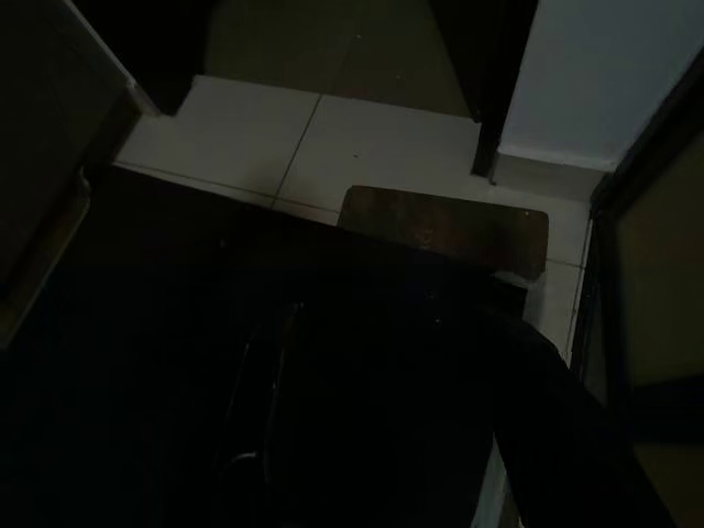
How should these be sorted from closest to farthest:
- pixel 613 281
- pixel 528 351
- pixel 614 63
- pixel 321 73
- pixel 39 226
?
1. pixel 528 351
2. pixel 614 63
3. pixel 613 281
4. pixel 39 226
5. pixel 321 73

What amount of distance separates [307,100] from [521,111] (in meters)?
0.484

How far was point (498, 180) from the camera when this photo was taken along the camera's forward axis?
0.813 meters

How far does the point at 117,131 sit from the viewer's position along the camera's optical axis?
36.88 inches

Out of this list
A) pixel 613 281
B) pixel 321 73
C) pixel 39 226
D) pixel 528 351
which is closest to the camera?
pixel 528 351

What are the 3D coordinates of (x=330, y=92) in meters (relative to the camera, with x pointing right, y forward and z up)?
(-0.051, 0.987, 0.359)

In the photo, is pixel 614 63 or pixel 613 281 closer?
pixel 614 63

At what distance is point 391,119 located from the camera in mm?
927

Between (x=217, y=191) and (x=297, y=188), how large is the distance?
0.545 feet

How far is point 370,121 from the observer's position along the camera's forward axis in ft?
3.056

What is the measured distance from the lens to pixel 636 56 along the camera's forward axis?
20.95 inches

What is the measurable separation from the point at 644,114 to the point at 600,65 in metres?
0.104

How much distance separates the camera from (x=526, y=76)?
0.612 meters

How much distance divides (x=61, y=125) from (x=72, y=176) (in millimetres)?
98

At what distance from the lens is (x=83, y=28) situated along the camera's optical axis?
2.596ft

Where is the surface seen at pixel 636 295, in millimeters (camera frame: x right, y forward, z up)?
(402, 627, -58)

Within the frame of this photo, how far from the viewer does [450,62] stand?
0.972 metres

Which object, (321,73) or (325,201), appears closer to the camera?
(325,201)

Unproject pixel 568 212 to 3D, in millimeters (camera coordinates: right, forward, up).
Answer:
(381, 787, 74)

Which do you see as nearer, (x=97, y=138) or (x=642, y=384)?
(x=642, y=384)

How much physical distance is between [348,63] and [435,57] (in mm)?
196

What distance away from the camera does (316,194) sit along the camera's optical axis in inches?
34.45

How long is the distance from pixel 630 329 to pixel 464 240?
28.6 centimetres
